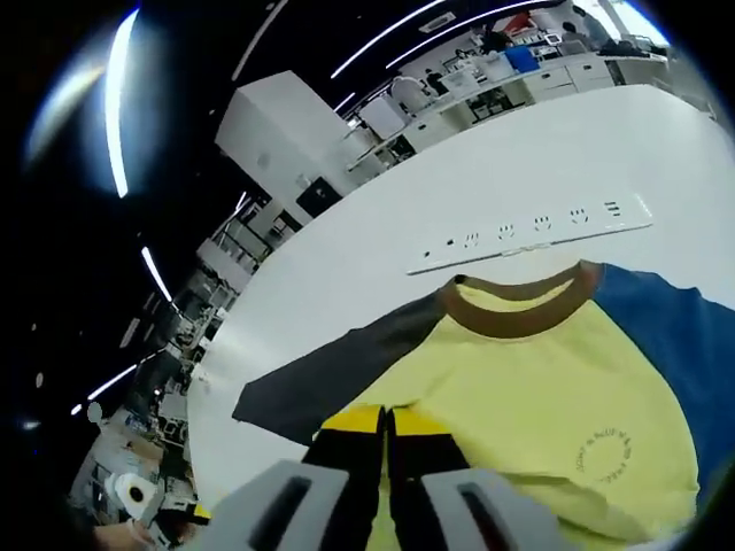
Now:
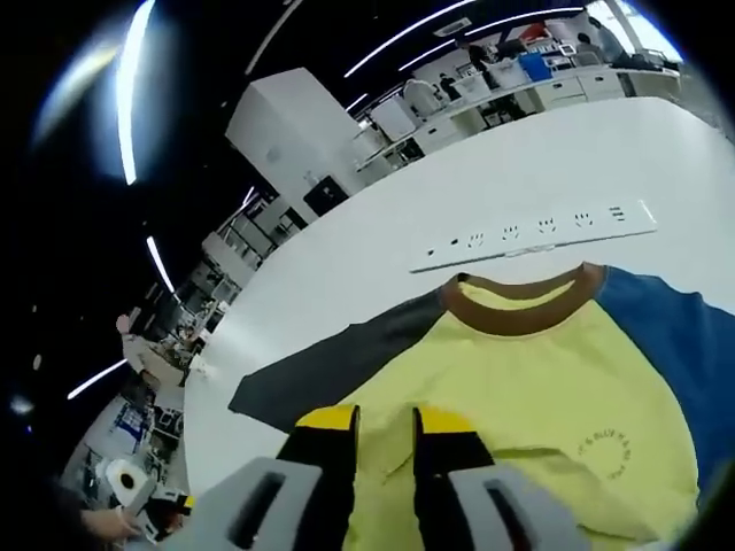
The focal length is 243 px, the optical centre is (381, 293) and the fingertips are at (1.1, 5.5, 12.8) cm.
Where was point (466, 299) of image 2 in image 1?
[465, 301]
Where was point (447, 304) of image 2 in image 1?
[446, 307]
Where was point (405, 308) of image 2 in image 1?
[404, 311]
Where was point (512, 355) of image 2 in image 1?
[512, 357]
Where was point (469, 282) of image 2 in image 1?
[466, 284]
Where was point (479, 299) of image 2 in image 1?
[477, 301]
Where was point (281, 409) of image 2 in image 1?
[285, 416]
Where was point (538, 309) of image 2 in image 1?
[536, 310]
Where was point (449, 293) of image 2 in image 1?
[447, 295]
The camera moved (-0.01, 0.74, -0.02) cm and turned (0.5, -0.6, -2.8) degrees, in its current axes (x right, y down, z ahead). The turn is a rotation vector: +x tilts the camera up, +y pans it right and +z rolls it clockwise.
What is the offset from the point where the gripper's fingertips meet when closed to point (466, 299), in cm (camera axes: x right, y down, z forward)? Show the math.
Same point in image 1: (465, 301)
Lens distortion: small
Without the rotation = (465, 301) rotated by (-0.5, 0.6, 2.8) degrees = (467, 307)
Disparity in y = 307 - 299 = 8 px, too small to triangulate
Depth ≈ 18.8 cm
Right of the camera ≈ 6.9 cm
Down from the camera ≈ 0.4 cm
Offset = (right, down, depth) - fingertips = (6.9, 0.4, 18.8) - (1.1, 5.5, 12.8) = (5.8, -5.1, 6.0) cm
Between the fingers? no
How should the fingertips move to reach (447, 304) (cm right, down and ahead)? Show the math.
Same point in image 1: (446, 307)
Lens distortion: small
Without the rotation = (446, 307) rotated by (-0.5, 0.6, 2.8) degrees = (448, 312)
Disparity in y = 312 - 304 = 8 px, too small to triangulate
Depth ≈ 20.2 cm
Right of the camera = (x - centre x) × depth / focal length = (447 - 381) × 20.2 / 243 = 5.5 cm
Down from the camera = (y - centre y) × depth / focal length = (304 - 293) × 20.2 / 243 = 0.9 cm
Offset = (right, down, depth) - fingertips = (5.5, 0.9, 20.2) - (1.1, 5.5, 12.8) = (4.4, -4.6, 7.4) cm
Between the fingers? no
